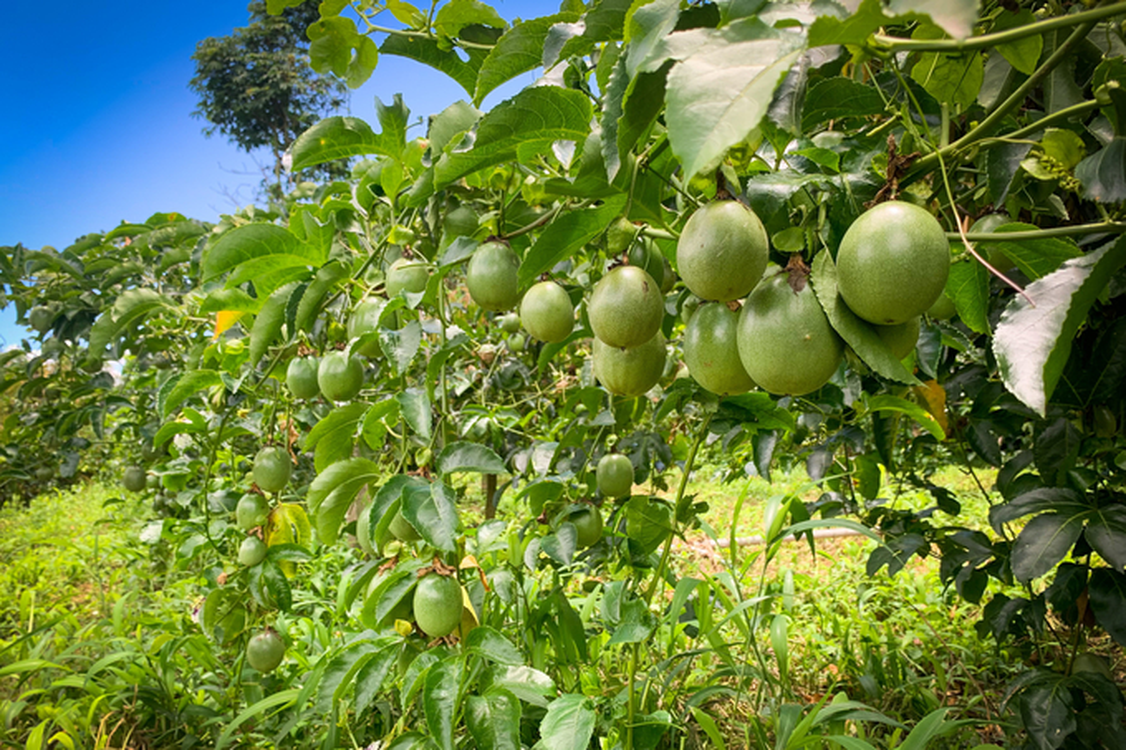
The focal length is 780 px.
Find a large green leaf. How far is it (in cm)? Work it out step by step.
Location: (520, 131)
Opposite edges: (436, 173), (587, 98)
Size in the image = √((587 - 436)² + (173 - 98)²) = 169 px
Physical size ≈ 10.4 cm
Depth = focal length · physical size / size in the image = 780 · 10.4 / 169 = 48.0 cm
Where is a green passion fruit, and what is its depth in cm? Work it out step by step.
Location: (787, 338)
Opposite edges: (767, 270), (807, 393)
Size in the image = √((807 - 767)² + (393 - 270)²) = 129 px
Physical size ≈ 6.8 cm
Depth = focal length · physical size / size in the image = 780 · 6.8 / 129 = 41.1 cm
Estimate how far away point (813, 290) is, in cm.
41.4
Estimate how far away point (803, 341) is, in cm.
40.6
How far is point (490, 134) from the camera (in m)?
0.471
